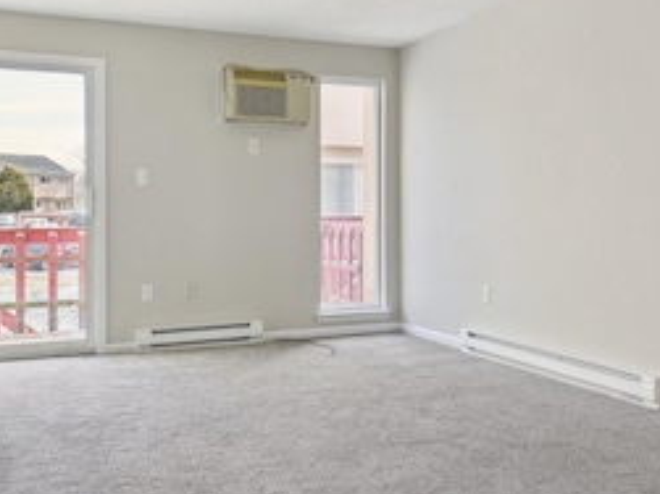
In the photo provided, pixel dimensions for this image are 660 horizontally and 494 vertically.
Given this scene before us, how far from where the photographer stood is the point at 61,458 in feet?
11.1

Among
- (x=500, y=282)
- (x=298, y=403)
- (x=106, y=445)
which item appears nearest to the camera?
(x=106, y=445)

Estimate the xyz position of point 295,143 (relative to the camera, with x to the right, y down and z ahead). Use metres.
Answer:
(-0.26, -0.83, 6.31)

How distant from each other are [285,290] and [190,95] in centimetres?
165

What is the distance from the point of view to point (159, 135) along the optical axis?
19.4 ft

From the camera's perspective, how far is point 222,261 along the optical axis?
20.1 feet

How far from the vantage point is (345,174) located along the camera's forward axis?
734 cm

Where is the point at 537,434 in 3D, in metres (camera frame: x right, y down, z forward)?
(0.94, 0.84, 3.60)

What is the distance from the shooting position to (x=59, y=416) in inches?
160

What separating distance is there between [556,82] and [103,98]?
10.2 feet

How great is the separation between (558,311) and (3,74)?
4.02m

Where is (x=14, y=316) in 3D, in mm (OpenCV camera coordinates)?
(-2195, 476, 5800)

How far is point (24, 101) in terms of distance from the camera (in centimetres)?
568

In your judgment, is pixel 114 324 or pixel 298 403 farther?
pixel 114 324

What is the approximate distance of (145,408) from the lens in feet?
13.8

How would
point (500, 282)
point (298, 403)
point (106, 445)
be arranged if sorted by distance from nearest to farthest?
point (106, 445)
point (298, 403)
point (500, 282)

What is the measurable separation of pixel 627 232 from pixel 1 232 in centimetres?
413

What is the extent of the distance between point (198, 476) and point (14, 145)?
3409mm

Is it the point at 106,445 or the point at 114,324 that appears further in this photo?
the point at 114,324

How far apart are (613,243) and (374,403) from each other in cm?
156

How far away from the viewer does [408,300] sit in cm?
655

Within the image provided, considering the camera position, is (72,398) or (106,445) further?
(72,398)

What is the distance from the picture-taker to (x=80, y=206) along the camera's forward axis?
19.1ft
